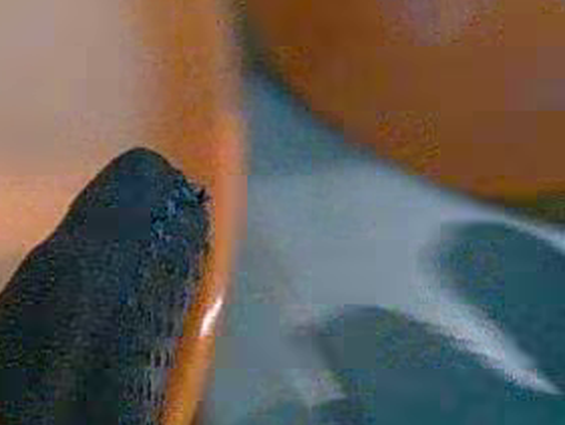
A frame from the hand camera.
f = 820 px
In this image, is point (147, 164) over 39 millimeters away from the camera?
=> yes
Compute the depth of point (87, 393) in camera coordinates. [mm]
=> 68 millimeters
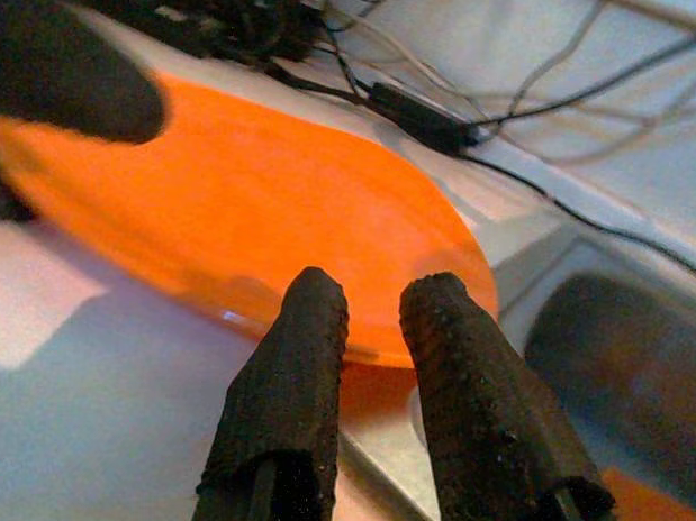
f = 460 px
In this image, is point (191, 39) over 160 millimeters away from the camera?
=> yes
Compute the depth of point (227, 149) in camera coordinates. [mm]
=> 234 millimeters
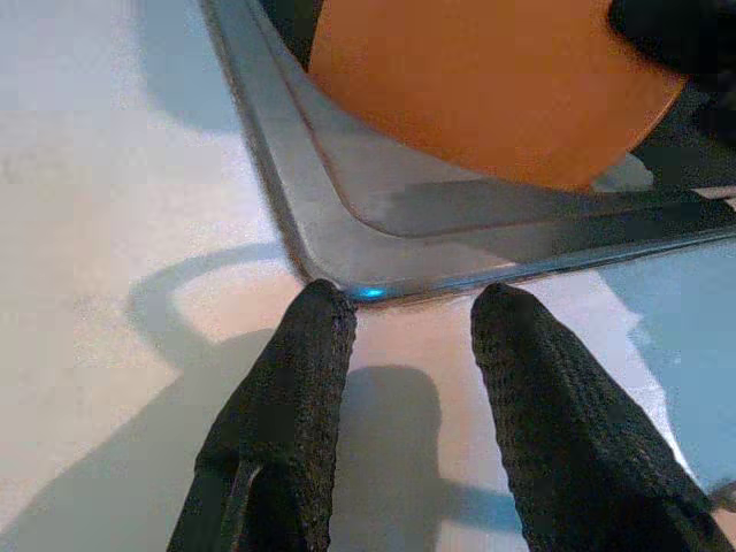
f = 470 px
In this image, is point (576, 259) over 70 millimeters away from the camera?
=> yes
Compute the depth of point (41, 247) in camera coordinates. [mm]
=> 131 millimeters
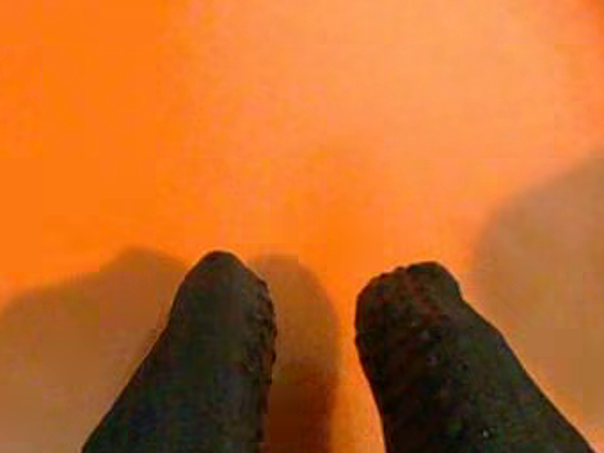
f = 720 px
In this image, is point (214, 357) over 50 millimeters away from the camera?
=> yes
Compute the depth of point (347, 212) in camera coordinates. [mm]
=> 134 millimeters
